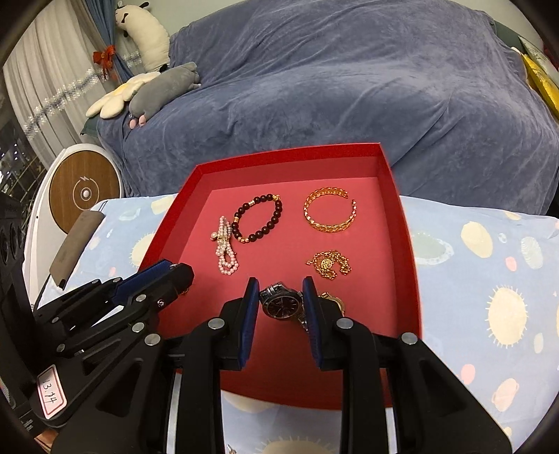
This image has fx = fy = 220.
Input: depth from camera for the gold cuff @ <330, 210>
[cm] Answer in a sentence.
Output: It's roughly 22.8 cm from the lens.
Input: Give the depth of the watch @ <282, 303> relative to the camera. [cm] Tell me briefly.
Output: 11.8 cm or so.
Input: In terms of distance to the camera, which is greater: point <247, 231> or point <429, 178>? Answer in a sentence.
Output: Point <429, 178> is more distant.
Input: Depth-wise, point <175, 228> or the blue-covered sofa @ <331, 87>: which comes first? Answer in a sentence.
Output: Point <175, 228> is nearer.
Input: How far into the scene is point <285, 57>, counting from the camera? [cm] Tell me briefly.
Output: Roughly 72.1 cm.
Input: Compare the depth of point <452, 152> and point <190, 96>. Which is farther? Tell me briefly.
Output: Point <190, 96>, by depth.
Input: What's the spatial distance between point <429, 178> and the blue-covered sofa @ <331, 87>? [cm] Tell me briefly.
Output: Roughly 39.5 cm.
